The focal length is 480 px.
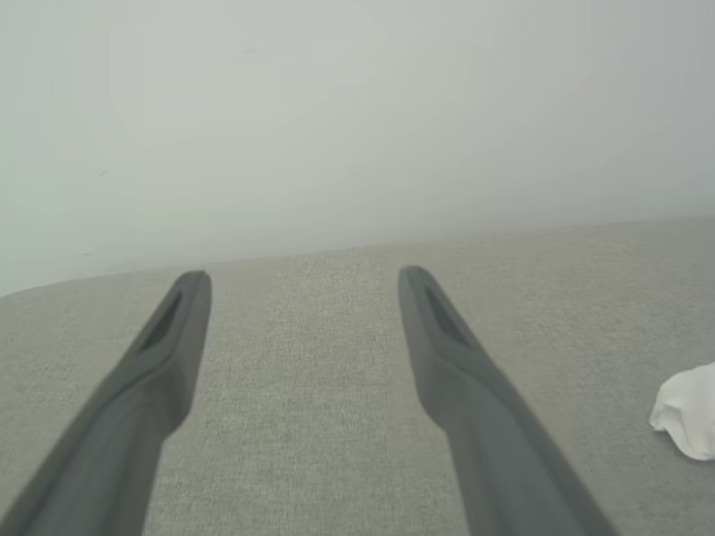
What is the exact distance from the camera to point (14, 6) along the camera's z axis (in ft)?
1.516

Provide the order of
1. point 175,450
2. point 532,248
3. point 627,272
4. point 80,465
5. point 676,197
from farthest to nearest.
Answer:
point 676,197 > point 532,248 > point 627,272 > point 175,450 > point 80,465

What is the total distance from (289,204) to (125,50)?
25.2 cm

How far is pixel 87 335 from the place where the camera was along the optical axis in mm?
345

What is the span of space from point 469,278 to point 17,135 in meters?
0.546

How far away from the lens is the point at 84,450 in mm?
63

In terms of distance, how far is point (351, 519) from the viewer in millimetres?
207

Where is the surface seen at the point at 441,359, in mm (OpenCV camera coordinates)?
(13, 15, 79)

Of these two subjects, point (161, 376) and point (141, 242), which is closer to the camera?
point (161, 376)

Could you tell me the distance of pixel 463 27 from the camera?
499 millimetres

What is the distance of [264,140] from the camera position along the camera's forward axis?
0.550 metres

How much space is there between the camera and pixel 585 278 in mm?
350

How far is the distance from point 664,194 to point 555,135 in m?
0.170

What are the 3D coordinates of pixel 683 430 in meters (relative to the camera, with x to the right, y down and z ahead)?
(0.151, 0.076, 0.230)

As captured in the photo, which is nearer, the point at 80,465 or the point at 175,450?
the point at 80,465

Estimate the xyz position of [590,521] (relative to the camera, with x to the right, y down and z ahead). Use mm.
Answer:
(27, 30, 58)

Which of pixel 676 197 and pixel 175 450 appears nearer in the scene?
pixel 175 450

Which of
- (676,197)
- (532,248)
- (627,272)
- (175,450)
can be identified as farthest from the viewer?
(676,197)

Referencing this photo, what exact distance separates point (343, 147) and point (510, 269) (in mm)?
271

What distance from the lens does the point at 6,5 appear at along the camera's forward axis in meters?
0.461

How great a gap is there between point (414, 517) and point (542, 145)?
0.480 metres

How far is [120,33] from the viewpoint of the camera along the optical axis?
483 millimetres

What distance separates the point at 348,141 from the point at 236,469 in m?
0.410
